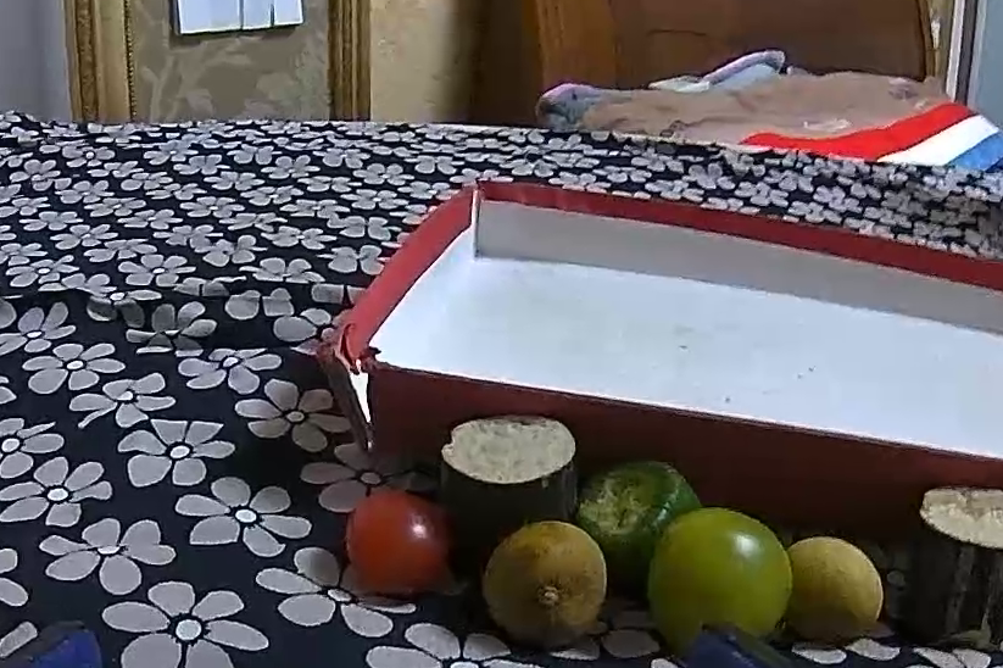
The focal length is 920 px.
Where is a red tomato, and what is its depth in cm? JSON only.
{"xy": [396, 541], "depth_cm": 21.8}
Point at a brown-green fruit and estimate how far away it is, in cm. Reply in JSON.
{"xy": [542, 582], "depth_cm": 19.7}
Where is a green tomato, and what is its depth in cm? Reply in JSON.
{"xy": [719, 578], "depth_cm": 19.0}
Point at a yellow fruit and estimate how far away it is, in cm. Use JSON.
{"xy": [835, 588], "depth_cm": 19.8}
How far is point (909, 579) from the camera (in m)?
0.207
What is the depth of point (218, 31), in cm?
101.9
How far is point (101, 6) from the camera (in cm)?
90.4
